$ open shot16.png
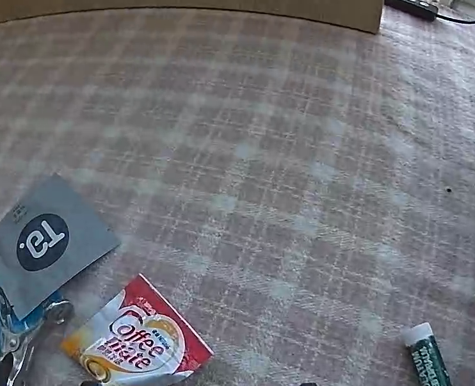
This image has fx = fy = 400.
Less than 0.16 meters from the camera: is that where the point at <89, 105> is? No.
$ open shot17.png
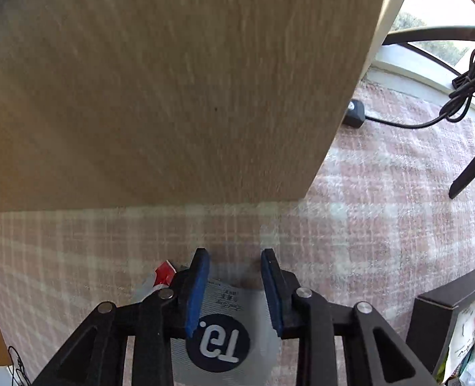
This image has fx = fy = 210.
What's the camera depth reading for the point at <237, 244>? About 0.143 meters.
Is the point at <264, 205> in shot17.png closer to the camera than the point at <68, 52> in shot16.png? Yes.
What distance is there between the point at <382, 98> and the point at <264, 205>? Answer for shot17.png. About 0.140 meters.
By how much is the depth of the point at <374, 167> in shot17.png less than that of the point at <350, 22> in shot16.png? 0.178 meters.
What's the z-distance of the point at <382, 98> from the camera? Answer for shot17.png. About 0.131 meters.
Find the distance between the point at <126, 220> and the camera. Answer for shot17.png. About 0.146 meters.
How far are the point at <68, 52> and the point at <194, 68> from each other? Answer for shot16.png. About 0.130 meters.
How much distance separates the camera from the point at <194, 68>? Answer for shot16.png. About 0.289 meters.
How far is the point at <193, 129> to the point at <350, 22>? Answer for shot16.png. About 0.173 meters.
